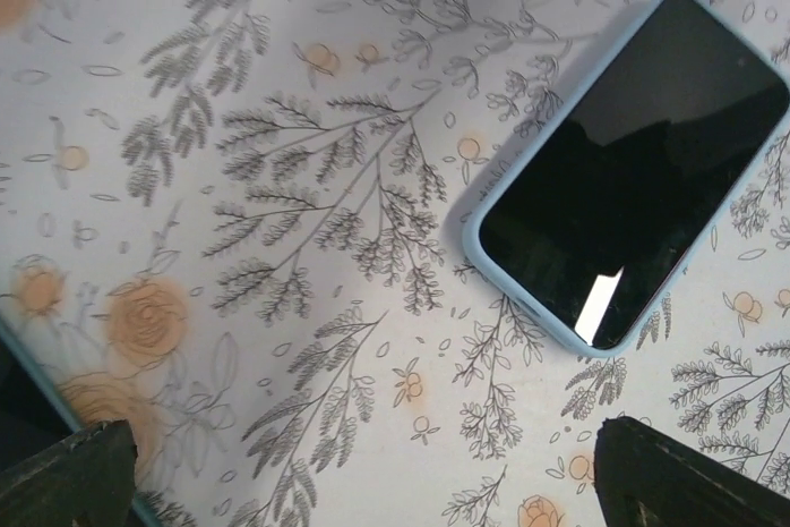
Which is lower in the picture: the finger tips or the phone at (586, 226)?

The finger tips.

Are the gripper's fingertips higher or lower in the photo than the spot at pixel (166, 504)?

Higher.

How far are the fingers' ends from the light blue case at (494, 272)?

103 mm.

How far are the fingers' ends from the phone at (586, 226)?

136 mm.

